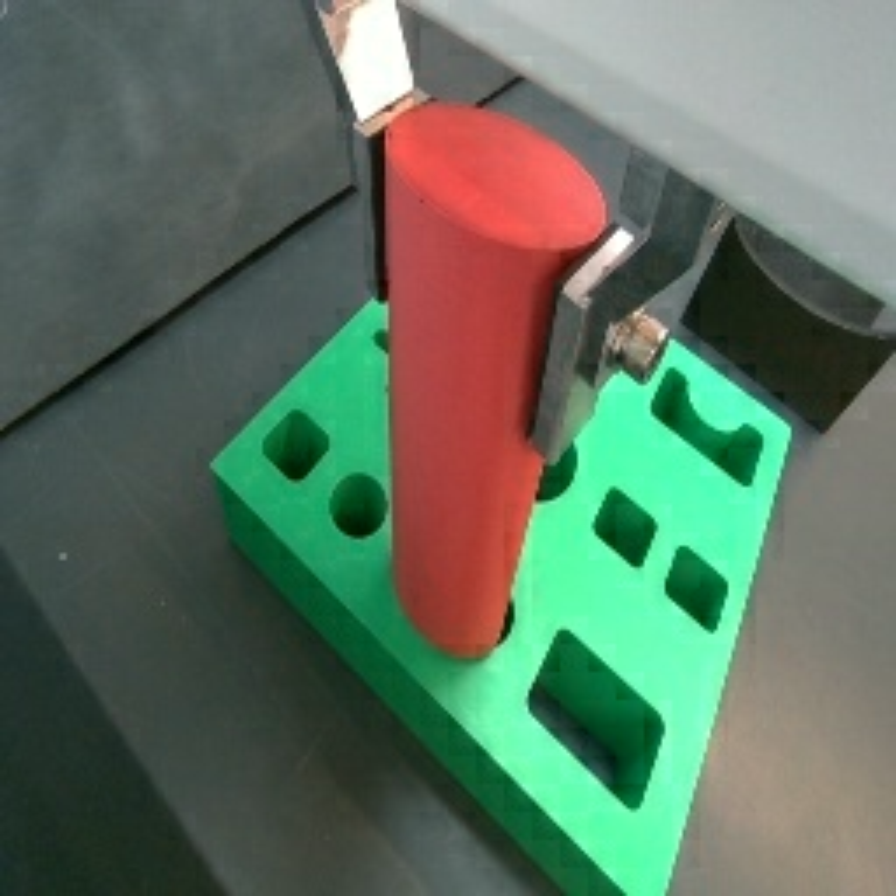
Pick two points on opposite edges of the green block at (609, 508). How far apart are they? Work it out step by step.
Actual span ~ 24.0 cm
Edge pixels: (397, 712), (733, 390)
Span in pixels = sqrt((733 - 397)**2 + (712 - 390)**2) = 465 px
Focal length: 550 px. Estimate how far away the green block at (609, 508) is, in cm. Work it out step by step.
Distance from the camera = focal length * actual span / span in pixels = 550 * 24.0 / 465 = 28.4 cm
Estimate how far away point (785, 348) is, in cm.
38.9
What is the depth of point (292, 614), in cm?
27.8
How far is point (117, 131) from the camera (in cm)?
32.5
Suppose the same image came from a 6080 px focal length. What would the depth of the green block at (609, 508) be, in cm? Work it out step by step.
Distance from the camera = focal length * actual span / span in pixels = 6080 * 24.0 / 465 = 313.8 cm
